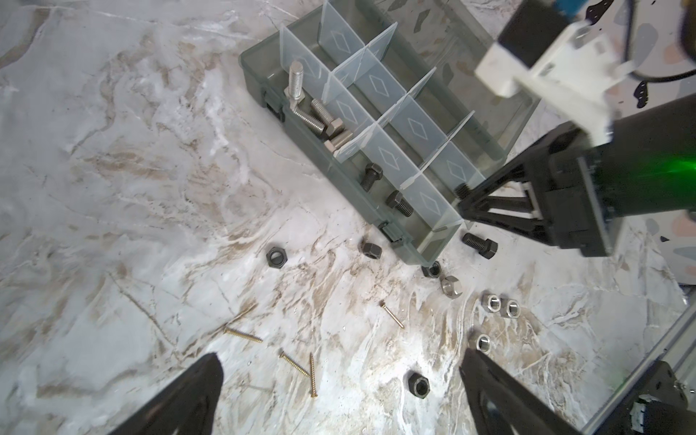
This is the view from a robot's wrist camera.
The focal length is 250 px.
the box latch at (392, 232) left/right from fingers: 2 inches to the right
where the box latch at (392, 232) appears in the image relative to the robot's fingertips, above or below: above
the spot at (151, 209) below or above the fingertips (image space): above
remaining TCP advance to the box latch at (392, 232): 7 inches
